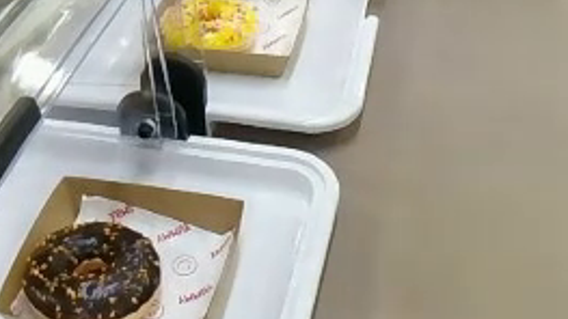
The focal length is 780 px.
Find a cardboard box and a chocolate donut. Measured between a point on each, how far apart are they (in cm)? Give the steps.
Cardboard box: at (208, 212), depth ~ 56.2 cm
Chocolate donut: at (91, 276), depth ~ 50.5 cm
Gap in the image plane ~ 8.4 cm
Depth gap = 56.2 - 50.5 = 5.7 cm
Straight-line distance = sqrt(gap in the image plane**2 + depth gap**2) = sqrt(8.4**2 + 5.7**2) = 10.2 cm
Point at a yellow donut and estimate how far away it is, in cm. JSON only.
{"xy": [212, 22], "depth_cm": 72.1}
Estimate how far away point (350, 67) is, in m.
0.681
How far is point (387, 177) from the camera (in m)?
0.626
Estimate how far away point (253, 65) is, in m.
0.690
